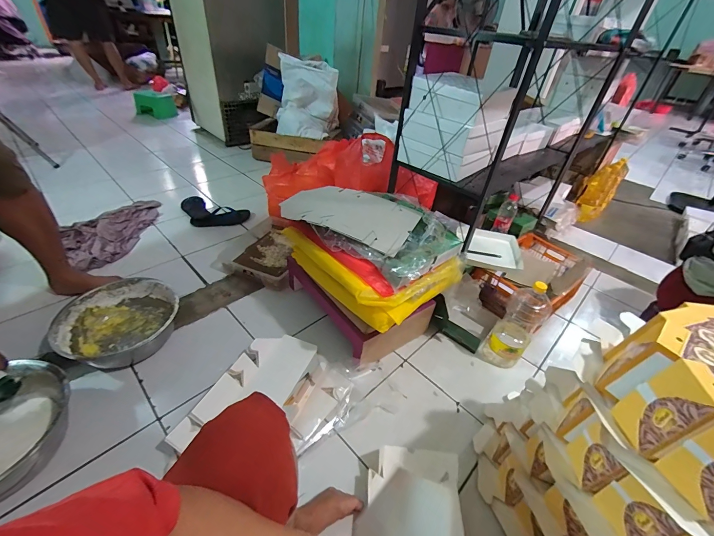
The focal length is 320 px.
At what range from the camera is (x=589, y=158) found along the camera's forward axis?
1721 millimetres

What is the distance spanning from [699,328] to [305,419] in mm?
757

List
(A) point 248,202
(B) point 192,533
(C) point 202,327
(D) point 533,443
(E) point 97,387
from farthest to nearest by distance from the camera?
(A) point 248,202 > (C) point 202,327 > (E) point 97,387 > (D) point 533,443 > (B) point 192,533

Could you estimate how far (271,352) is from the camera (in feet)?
3.017

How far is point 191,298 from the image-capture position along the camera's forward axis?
3.570 ft

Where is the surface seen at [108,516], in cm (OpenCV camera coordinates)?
(-17.8, 17.8, 22.8)

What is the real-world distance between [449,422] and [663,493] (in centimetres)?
46.4

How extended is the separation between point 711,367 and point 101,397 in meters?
1.186

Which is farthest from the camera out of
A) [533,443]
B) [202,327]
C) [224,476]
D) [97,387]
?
[202,327]

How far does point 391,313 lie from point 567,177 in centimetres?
163.5

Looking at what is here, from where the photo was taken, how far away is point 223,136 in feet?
7.142

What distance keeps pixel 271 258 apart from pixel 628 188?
93.77 inches

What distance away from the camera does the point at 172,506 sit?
11.47 inches

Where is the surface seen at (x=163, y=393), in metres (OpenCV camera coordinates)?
(-0.510, 0.329, 0.837)

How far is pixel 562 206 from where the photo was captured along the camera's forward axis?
149.5 centimetres

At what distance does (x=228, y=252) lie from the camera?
1.237 metres

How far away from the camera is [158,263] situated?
1181 mm

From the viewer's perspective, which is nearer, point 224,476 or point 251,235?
point 224,476

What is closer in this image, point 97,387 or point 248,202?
point 97,387

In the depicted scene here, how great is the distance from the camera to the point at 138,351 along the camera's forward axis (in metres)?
0.881

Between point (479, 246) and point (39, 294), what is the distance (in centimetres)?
143.5

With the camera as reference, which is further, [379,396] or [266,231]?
[266,231]

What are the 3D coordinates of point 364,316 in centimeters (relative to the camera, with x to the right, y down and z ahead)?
(1.8, 12.5, 82.9)
